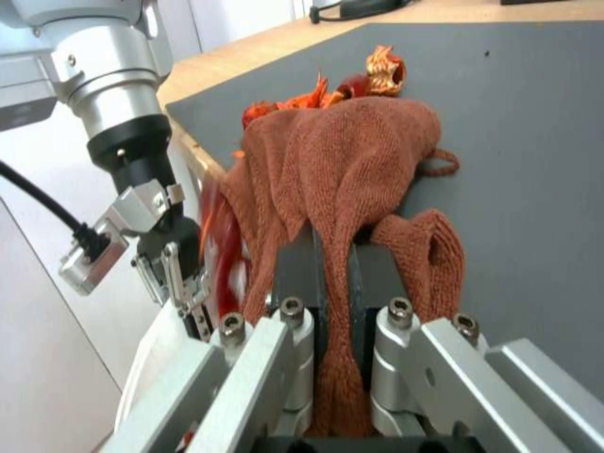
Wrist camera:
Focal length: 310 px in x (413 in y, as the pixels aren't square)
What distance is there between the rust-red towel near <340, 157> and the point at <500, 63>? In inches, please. 11.2 inches
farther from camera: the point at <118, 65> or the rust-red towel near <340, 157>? the point at <118, 65>
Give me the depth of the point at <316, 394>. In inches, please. 3.9 inches
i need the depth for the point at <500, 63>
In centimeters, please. 32.3 centimeters
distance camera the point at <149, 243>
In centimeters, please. 25.6 centimeters
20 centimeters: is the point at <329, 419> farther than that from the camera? no
